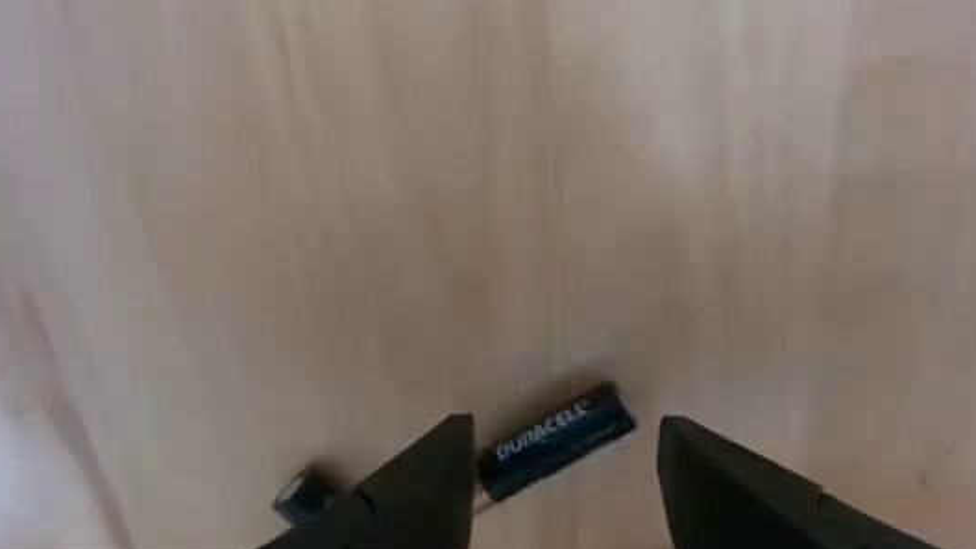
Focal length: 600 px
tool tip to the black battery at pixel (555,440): 0.4 cm.
